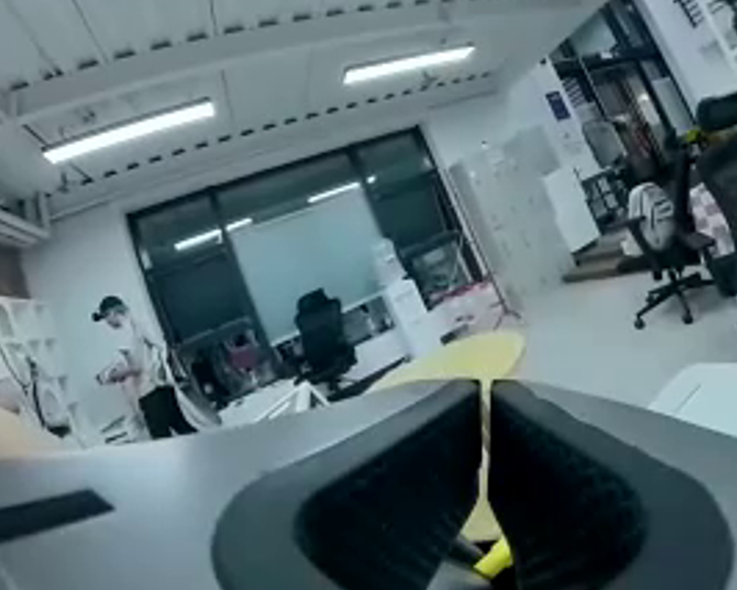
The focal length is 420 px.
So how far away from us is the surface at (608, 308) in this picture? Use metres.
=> 3.109 m
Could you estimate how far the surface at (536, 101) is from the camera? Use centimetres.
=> 482.8 cm
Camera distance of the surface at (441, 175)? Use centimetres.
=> 474.0 cm
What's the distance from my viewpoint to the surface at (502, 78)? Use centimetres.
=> 445.1 cm
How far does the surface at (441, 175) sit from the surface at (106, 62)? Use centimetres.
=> 353.1 cm
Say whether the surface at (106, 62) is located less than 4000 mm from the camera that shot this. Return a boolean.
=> true
